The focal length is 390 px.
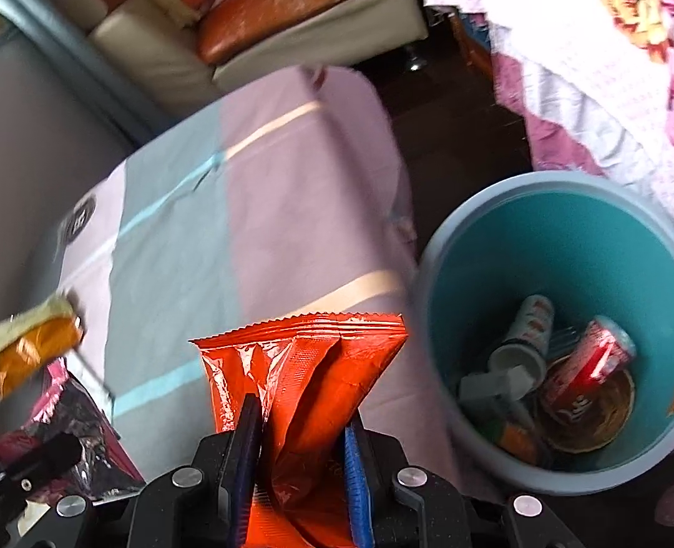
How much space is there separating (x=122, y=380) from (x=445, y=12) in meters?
0.82

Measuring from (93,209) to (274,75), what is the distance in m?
0.30

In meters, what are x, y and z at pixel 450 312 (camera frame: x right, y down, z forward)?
(0.095, 0.030, 0.309)

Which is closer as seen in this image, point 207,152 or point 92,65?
point 207,152

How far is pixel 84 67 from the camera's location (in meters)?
0.78

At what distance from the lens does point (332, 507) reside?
9.4 centimetres

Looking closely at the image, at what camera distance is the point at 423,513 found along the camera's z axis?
6.1cm

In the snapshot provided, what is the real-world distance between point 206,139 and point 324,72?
0.568 ft

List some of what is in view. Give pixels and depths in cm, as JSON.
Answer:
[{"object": "teal trash bin", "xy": [566, 232], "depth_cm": 30.4}, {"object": "beige sofa", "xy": [193, 51], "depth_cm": 93.6}, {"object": "red can", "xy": [588, 369], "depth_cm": 26.8}, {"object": "crumpled orange-red wrapper", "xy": [305, 381], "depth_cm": 9.6}]

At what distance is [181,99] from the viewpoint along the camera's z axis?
0.99 metres

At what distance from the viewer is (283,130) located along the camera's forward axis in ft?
1.10

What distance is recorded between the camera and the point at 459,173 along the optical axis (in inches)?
36.08

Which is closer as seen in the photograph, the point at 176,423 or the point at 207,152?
the point at 176,423

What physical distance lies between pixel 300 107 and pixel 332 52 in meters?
0.80

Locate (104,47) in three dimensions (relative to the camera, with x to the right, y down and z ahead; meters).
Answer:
(-0.604, -0.642, 0.771)

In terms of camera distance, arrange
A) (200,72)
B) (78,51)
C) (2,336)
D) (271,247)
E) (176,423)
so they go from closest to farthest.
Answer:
1. (176,423)
2. (271,247)
3. (2,336)
4. (78,51)
5. (200,72)

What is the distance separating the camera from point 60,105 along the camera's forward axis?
0.83 metres

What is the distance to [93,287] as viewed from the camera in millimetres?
354
